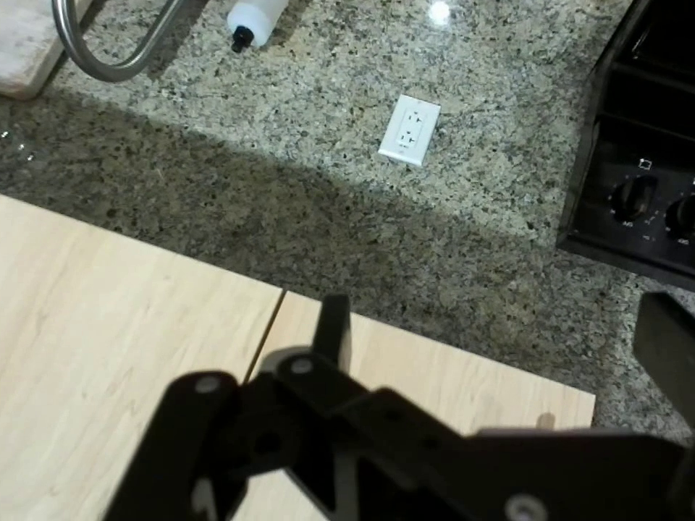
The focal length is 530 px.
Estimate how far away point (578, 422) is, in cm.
39.3
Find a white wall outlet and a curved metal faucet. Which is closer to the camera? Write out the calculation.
White wall outlet: at (405, 142), depth ≈ 81.3 cm
Curved metal faucet: at (122, 71), depth ≈ 73.0 cm
Compare the depths: 73.0 < 81.3
Closer to the camera: curved metal faucet
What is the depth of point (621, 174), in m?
0.700
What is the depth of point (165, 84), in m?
0.822
